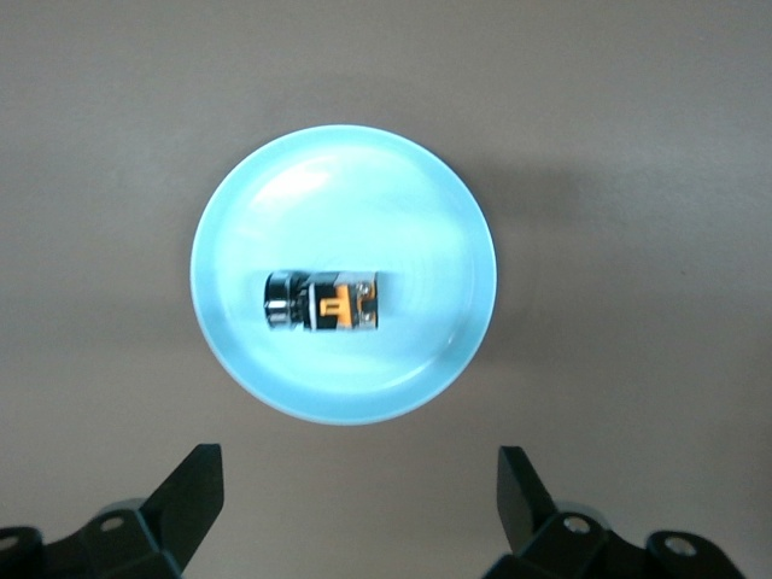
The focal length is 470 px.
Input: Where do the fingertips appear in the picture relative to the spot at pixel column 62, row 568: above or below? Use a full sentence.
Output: In the picture, the fingertips are above the spot at pixel column 62, row 568.
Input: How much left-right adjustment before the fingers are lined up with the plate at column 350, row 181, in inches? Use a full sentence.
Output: In the left-right direction, the plate at column 350, row 181 is displaced from the claw by 0.5in to the left.
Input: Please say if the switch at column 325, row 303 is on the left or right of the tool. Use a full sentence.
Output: The switch at column 325, row 303 lies to the gripper's left.
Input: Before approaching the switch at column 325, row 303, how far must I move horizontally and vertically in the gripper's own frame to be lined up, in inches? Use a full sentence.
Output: The alignment correction needed for the switch at column 325, row 303 in the tool frame is 1.1in to the left and 1.9in up.
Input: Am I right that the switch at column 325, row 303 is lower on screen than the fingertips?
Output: No.
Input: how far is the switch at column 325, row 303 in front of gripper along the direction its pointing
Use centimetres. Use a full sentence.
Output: The approach-axis offset between the TCP and the switch at column 325, row 303 is 11.2cm.
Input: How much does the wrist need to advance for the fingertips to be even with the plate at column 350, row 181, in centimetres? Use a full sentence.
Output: Along where the gripper points, the separation between its tips and the plate at column 350, row 181 is 12.8cm.
